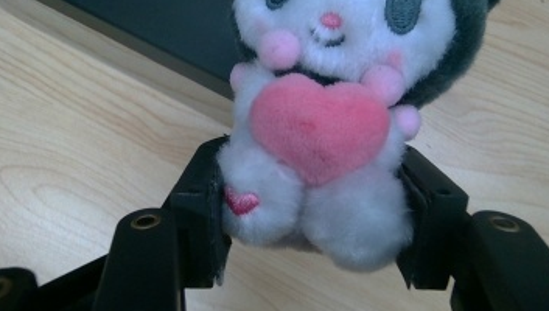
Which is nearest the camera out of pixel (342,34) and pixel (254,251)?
pixel (342,34)
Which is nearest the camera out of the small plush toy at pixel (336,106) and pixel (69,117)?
the small plush toy at pixel (336,106)
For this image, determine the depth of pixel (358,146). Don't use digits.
six centimetres
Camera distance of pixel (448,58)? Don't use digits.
seven centimetres
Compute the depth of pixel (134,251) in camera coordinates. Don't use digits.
six centimetres
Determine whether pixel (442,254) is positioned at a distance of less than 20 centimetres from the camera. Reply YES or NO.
YES
